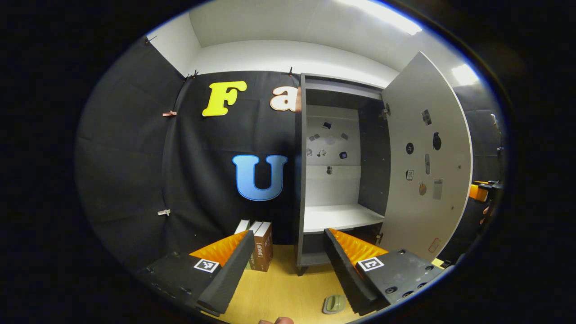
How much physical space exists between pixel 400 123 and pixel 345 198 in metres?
0.536

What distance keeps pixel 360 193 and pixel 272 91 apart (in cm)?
91.9

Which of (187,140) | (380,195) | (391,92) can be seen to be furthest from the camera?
(187,140)

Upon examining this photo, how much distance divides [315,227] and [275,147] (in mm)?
559

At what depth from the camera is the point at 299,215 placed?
0.446 metres

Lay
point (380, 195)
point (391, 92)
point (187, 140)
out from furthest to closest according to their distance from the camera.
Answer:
point (187, 140)
point (380, 195)
point (391, 92)

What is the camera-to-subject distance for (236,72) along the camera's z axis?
79.6 centimetres

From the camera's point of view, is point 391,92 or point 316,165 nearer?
point 391,92

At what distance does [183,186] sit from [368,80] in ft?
5.639

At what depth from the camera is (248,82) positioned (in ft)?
2.674

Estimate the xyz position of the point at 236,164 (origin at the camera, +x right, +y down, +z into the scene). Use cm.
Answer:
(-29.1, 0.3, 79.4)

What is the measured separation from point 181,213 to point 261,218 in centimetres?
52.2

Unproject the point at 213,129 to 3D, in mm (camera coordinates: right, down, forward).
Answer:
(-453, -240, 771)

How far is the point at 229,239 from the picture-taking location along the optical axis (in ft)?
0.381

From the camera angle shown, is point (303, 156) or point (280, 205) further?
point (280, 205)

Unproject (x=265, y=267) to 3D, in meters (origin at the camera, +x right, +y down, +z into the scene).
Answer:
(-0.099, 0.529, 0.482)

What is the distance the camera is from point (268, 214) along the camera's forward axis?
2.684 ft

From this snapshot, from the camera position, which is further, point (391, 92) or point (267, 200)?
point (267, 200)

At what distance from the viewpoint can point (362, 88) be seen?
492mm

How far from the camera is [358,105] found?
642 mm

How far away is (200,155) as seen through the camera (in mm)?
738

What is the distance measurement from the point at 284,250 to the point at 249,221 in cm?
28.7

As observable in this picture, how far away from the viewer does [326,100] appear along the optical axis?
0.625 m
